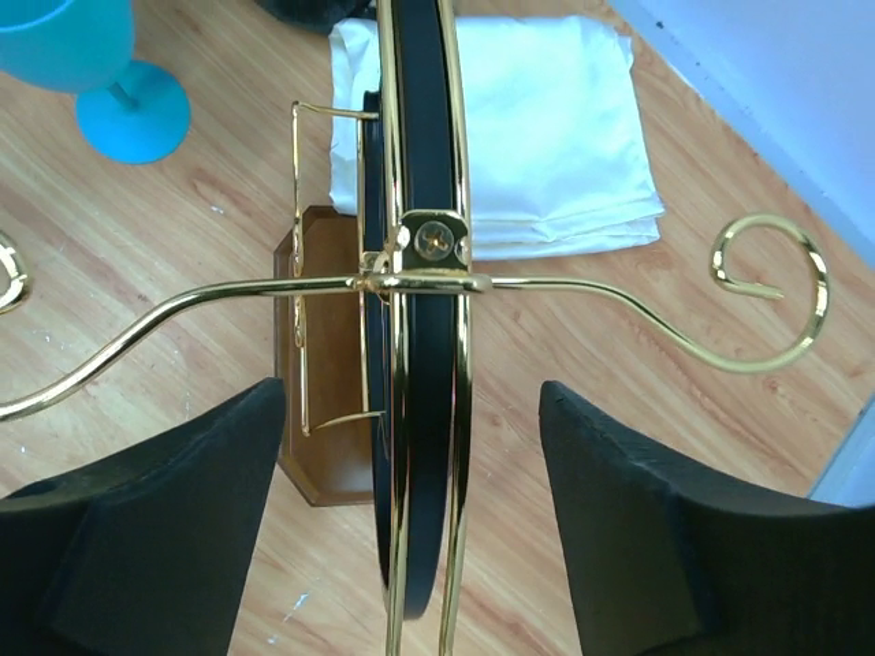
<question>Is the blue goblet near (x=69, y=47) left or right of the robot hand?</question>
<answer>left</answer>
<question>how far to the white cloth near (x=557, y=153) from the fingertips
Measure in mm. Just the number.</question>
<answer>317</answer>
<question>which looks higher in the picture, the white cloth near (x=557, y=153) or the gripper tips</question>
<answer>the white cloth near (x=557, y=153)</answer>
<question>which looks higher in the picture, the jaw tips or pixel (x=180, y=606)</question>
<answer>the jaw tips</answer>
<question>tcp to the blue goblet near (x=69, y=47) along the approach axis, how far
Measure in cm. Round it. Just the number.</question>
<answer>17</answer>
